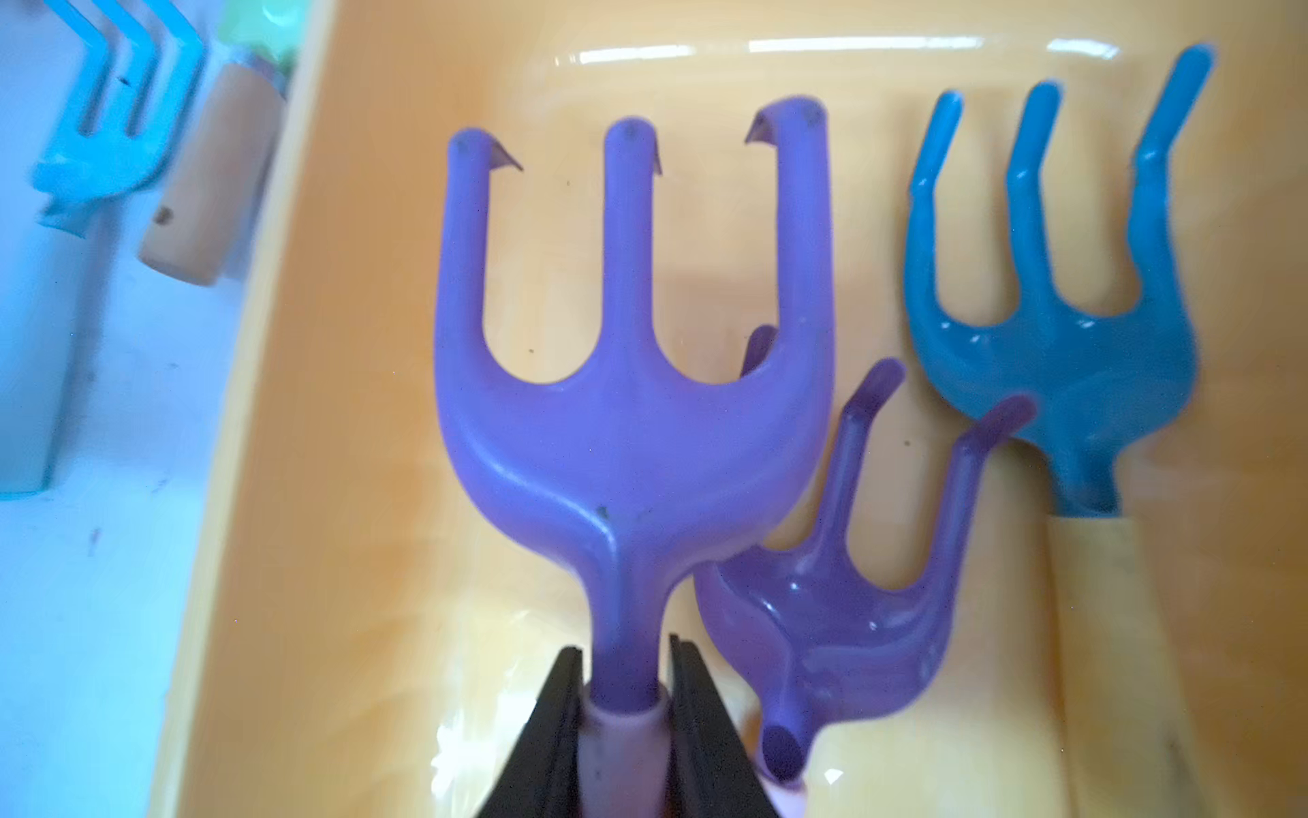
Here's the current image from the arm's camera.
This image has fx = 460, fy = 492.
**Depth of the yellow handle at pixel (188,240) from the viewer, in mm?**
roughly 173 millimetres

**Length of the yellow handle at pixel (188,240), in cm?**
roughly 8.8 centimetres

